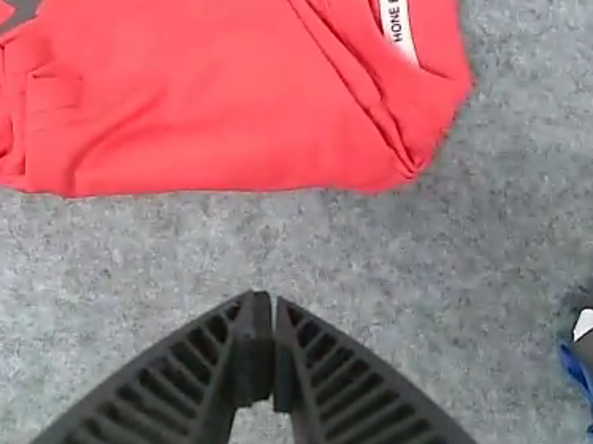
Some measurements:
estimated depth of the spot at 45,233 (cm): 26.6
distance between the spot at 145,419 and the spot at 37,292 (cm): 18.1
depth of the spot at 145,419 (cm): 9.8
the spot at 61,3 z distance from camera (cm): 26.8
